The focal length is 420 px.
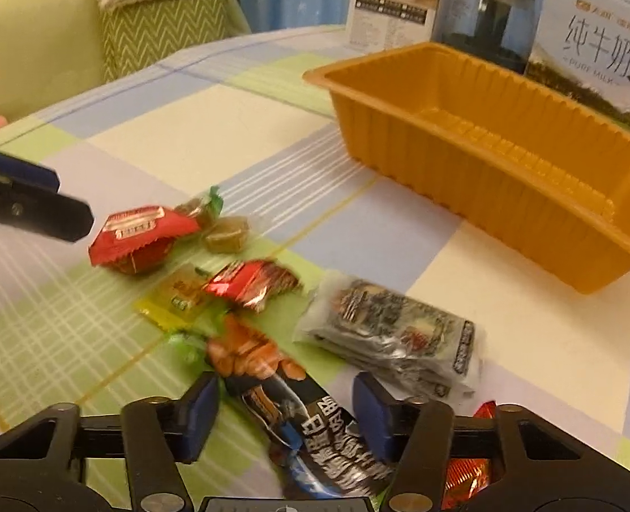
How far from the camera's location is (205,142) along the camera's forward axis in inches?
12.92

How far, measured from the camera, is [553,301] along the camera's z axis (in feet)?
0.76

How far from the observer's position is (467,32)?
525 millimetres

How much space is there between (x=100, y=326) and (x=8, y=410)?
63mm

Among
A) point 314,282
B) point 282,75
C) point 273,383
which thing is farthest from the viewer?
point 282,75

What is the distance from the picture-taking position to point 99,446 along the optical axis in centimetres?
7.6

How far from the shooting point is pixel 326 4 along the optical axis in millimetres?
1117

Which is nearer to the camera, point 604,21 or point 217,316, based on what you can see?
point 217,316

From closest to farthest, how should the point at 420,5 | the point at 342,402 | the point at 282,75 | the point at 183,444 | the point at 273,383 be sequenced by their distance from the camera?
the point at 183,444
the point at 273,383
the point at 342,402
the point at 282,75
the point at 420,5

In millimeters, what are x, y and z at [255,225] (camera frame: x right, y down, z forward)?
(-36, -19, 255)

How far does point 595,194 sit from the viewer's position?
33.5 cm

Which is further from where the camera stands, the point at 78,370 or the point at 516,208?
the point at 516,208

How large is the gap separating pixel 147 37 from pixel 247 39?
2.126ft

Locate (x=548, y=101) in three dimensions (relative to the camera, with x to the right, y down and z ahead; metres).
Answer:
(0.223, -0.149, 0.341)

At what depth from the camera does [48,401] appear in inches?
5.92

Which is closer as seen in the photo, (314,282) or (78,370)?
(78,370)

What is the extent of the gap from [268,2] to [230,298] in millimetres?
1404

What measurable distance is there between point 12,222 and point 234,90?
1.089 feet

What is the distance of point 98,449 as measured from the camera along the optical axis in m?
0.08

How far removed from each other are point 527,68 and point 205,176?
0.45m

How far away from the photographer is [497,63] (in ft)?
1.60

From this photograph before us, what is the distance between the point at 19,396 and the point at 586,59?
2.080 feet

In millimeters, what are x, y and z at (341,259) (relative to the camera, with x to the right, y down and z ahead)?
(15, 2, 240)
